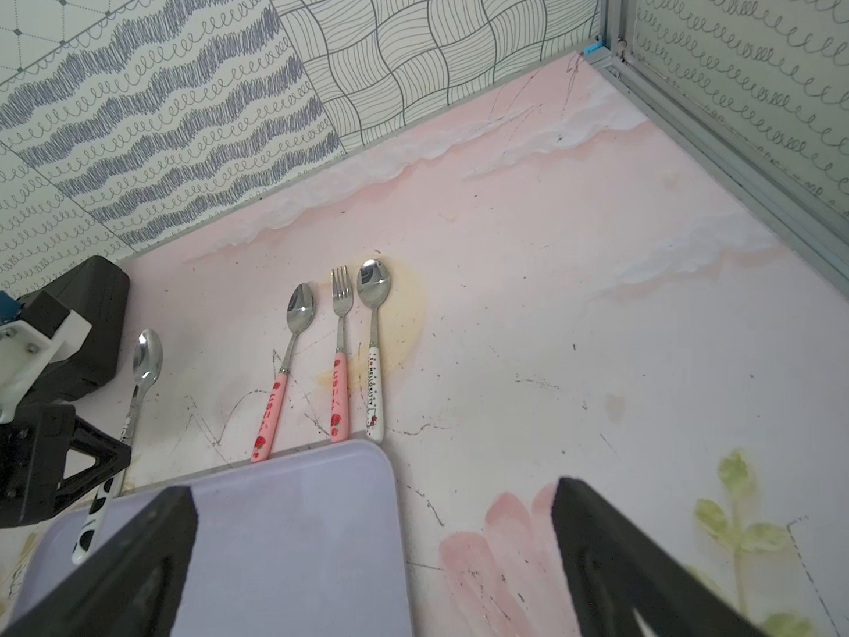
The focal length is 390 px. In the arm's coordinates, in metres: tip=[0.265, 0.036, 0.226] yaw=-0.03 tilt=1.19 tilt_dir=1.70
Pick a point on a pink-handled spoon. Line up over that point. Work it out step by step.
Pink-handled spoon: at (302, 303)
Spot straight below the gripper: (494, 582)
Error right in the picture ≈ -0.156 m
Error up in the picture ≈ 0.229 m
Picture right, in the arm's axes = (cos(yaw), sin(yaw)) = (cos(-0.03), sin(-0.03)) = (1.000, -0.030)
Picture up, in the arm's axes = (-sin(yaw), cos(yaw)) = (0.030, 1.000)
Move = error right · picture right + error up · picture up = -0.156 · (1.000, -0.030) + 0.229 · (0.030, 1.000) = (-0.149, 0.234) m
New position = tip + move = (0.265, 0.036) + (-0.149, 0.234) = (0.116, 0.270) m
Distance to move = √((-0.149)² + 0.234²) = 0.277 m
Lined up to begin with (within 0.02 m)? 0.277 ≥ 0.02, so no
